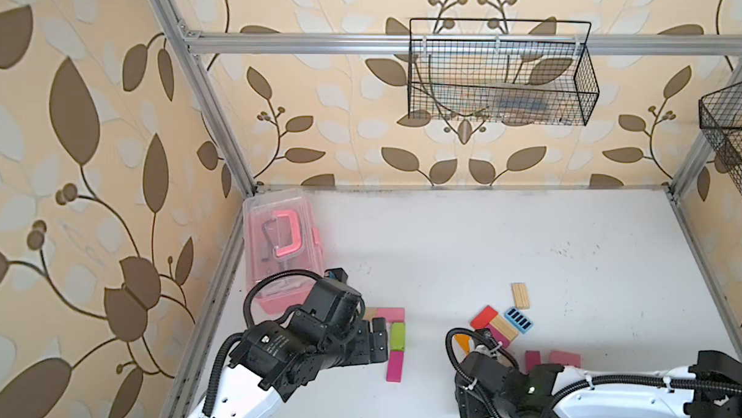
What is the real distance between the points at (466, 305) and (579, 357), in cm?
25.7
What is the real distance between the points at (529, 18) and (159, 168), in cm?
80.3
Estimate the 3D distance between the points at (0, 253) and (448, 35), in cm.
80.4
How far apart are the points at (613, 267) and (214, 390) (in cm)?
89.3
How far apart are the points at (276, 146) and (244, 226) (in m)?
0.26
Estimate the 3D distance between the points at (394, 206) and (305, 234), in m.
0.30
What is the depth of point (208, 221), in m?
1.07
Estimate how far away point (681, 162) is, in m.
1.19
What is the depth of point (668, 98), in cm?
104.8
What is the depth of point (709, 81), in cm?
101.0
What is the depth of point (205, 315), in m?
1.04
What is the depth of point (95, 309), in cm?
72.3
